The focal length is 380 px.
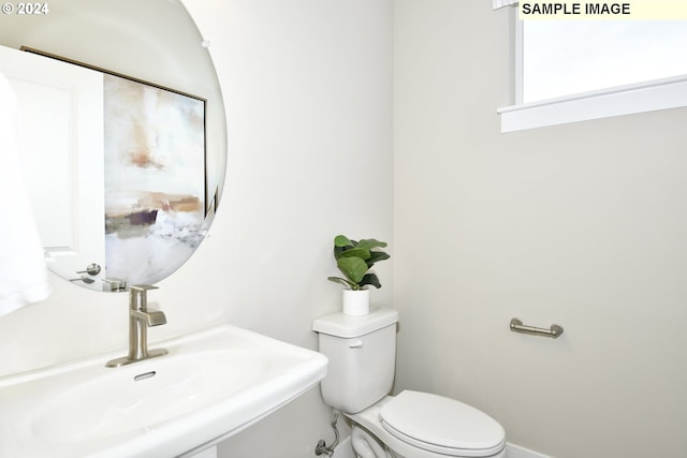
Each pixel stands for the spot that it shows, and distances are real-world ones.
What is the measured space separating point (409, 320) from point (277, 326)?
83 centimetres

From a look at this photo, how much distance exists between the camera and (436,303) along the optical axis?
6.10 feet

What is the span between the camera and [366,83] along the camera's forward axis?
5.97ft

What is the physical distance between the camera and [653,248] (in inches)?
53.0

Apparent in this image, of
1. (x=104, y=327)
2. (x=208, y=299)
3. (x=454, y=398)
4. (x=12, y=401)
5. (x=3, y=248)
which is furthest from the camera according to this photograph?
(x=454, y=398)

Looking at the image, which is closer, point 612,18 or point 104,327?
point 104,327

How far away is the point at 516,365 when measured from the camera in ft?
5.34

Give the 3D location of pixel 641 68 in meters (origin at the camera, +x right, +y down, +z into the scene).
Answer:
(1.12, -0.60, 1.44)

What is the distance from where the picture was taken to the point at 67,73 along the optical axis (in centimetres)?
90

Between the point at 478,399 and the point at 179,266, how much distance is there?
1.41 meters

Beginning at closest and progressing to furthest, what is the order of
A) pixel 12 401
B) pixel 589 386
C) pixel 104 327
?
1. pixel 12 401
2. pixel 104 327
3. pixel 589 386

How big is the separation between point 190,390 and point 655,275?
1541 millimetres

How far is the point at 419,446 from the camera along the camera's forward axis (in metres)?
1.24

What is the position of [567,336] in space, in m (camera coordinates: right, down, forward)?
(0.88, 0.42, 1.51)

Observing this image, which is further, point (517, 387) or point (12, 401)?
point (517, 387)

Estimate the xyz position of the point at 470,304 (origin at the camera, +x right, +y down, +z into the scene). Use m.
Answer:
(0.58, 0.34, 1.75)

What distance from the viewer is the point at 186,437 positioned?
1.98ft

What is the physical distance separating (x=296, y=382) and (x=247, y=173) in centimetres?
73

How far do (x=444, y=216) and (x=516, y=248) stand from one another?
0.35 meters

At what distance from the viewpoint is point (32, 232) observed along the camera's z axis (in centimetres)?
64

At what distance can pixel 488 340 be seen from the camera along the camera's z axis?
170cm

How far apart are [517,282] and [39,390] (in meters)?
1.59

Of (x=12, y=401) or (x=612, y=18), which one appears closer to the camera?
(x=12, y=401)
